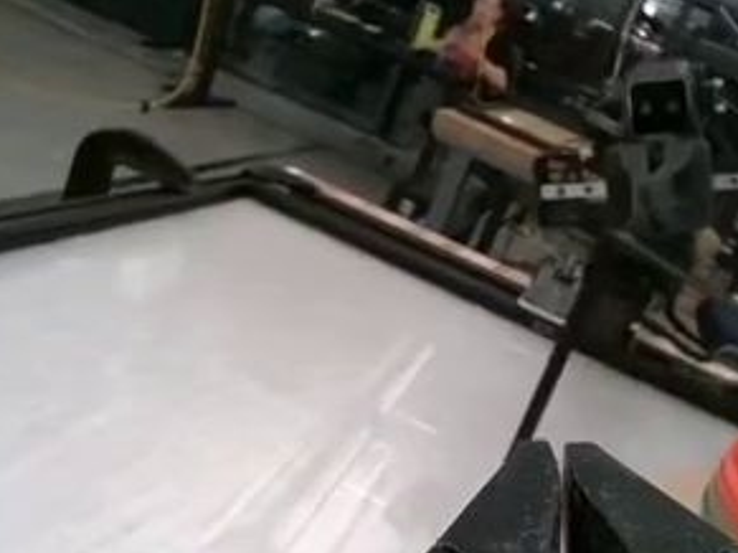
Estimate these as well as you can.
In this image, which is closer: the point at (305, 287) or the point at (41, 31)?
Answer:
The point at (305, 287)
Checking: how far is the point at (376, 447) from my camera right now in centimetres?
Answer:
About 47.6 cm
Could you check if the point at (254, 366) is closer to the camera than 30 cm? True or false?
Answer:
False
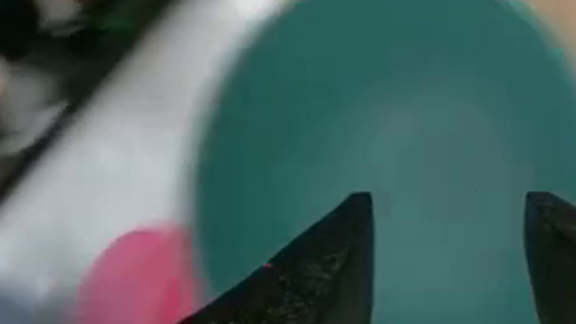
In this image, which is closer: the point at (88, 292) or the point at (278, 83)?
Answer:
The point at (278, 83)
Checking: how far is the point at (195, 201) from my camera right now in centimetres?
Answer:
About 24.4 cm
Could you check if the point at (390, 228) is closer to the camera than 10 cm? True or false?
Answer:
False
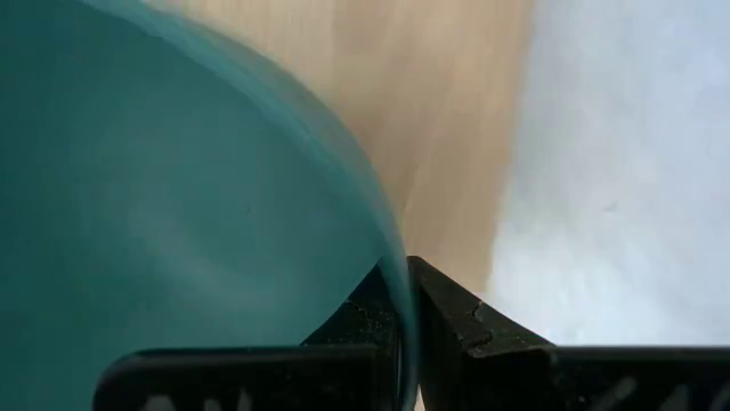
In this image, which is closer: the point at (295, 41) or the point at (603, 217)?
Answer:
The point at (295, 41)
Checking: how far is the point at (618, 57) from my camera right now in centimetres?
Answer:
About 16.0 cm
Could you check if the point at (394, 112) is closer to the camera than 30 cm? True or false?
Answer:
True
